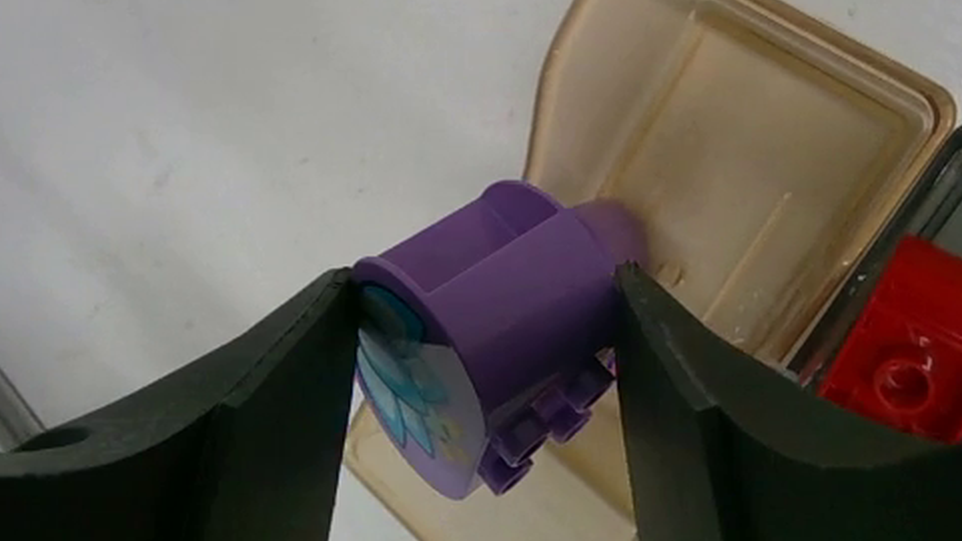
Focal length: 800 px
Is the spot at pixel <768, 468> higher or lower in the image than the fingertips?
In the image, the spot at pixel <768, 468> appears lower than the fingertips.
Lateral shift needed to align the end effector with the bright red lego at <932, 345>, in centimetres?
10 cm right or so.
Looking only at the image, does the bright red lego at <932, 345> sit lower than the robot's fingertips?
Yes.
